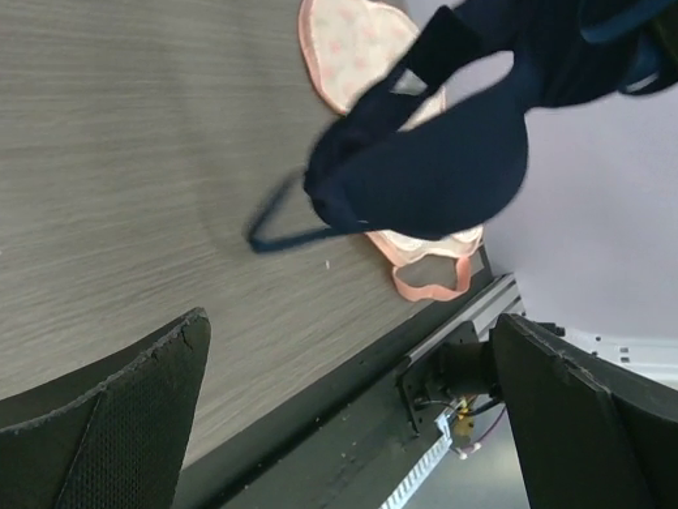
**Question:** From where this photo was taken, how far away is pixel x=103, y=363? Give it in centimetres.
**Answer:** Maybe 10.2 centimetres.

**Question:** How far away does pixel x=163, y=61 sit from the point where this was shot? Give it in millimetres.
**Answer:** The camera is 418 millimetres from pixel x=163, y=61.

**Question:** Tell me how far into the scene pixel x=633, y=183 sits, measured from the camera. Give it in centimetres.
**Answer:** It's roughly 73.3 centimetres from the lens.

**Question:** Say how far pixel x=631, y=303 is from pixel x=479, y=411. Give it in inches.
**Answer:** roughly 13.3 inches

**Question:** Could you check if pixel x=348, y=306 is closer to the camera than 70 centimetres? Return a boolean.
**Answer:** true

